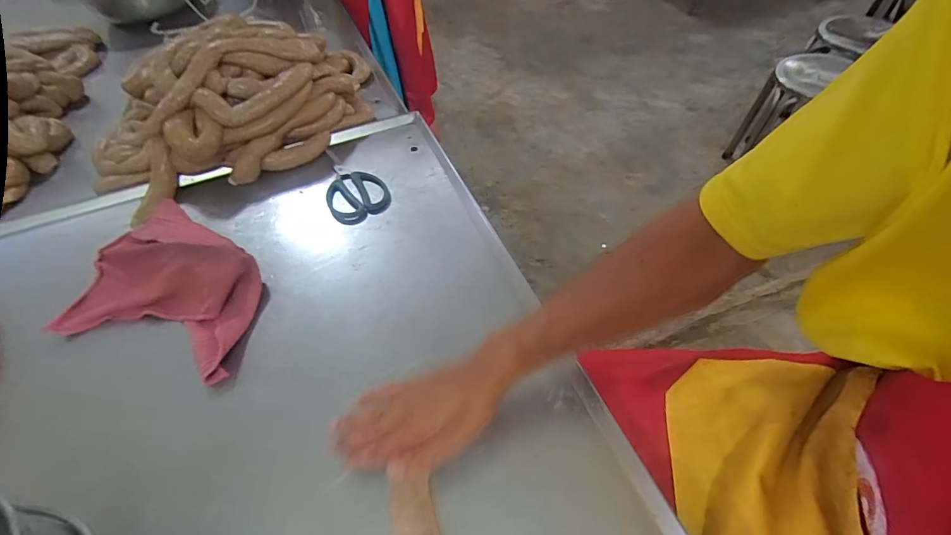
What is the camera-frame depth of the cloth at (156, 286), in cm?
59.0
